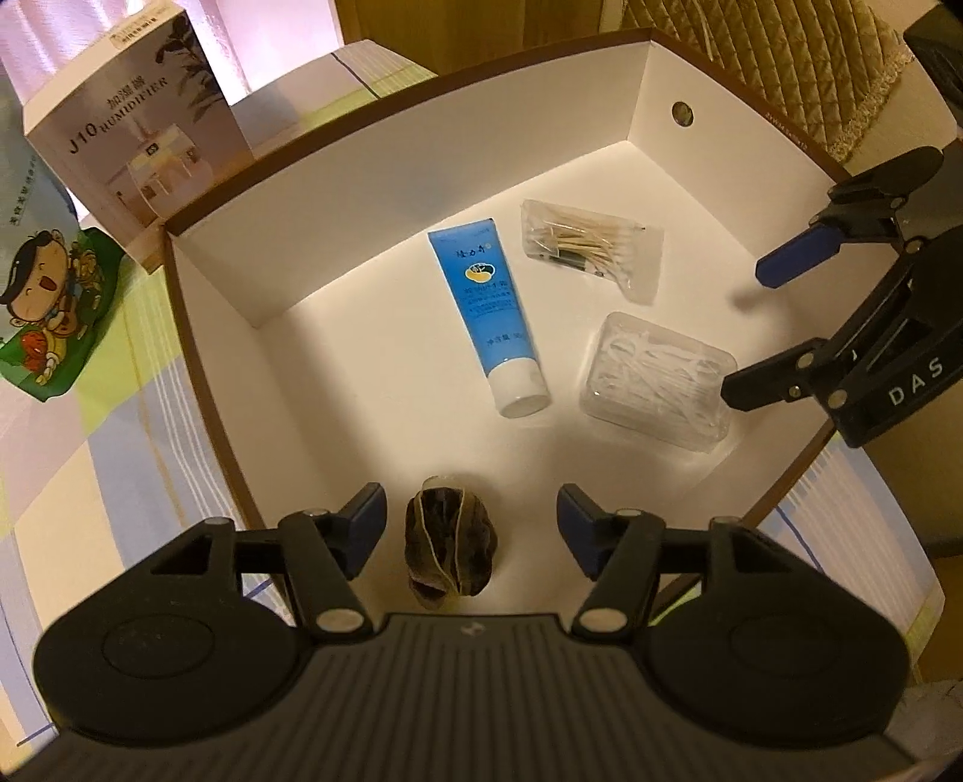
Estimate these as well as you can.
Does a band rising from the image's bottom edge touch the blue tube before it touches the brown hair scrunchie?
no
If you stood behind the camera looking the way it points, which hand would be on the side of the humidifier box at (x=132, y=132): right or left?
left
When adding a border on one side to centre the humidifier box at (x=132, y=132), which side gets the border, right or left?
left
